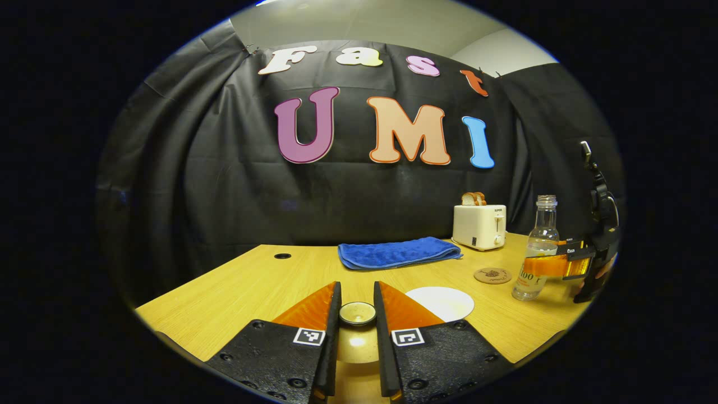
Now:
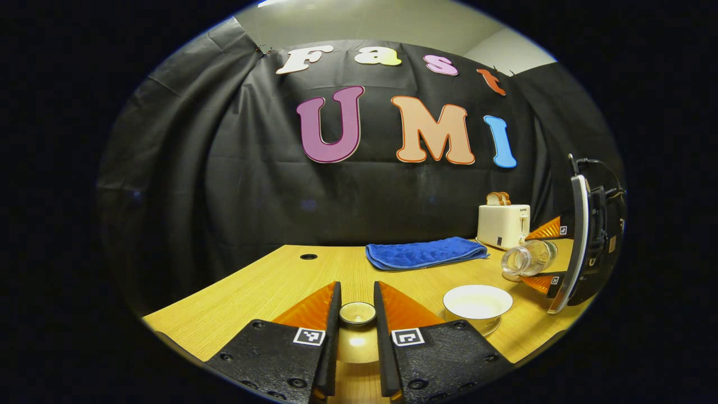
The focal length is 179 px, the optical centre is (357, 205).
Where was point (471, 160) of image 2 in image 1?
[446, 161]
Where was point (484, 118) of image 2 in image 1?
[463, 118]
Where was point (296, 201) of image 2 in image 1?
[271, 201]
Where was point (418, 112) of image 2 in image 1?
[394, 113]
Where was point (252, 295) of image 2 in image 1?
[225, 292]
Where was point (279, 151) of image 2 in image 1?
[256, 152]
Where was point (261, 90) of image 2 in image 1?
[242, 91]
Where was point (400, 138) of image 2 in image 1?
[374, 139]
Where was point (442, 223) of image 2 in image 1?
[416, 223]
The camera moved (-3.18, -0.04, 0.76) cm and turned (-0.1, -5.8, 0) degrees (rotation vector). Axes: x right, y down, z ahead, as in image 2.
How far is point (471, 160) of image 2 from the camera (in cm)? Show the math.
Match in image 1: (446, 161)
Lens distortion: too large to triangulate
Depth ≈ 58.0 cm
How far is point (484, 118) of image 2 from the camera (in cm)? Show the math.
Match in image 1: (463, 118)
Lens distortion: too large to triangulate
Depth ≈ 55.8 cm
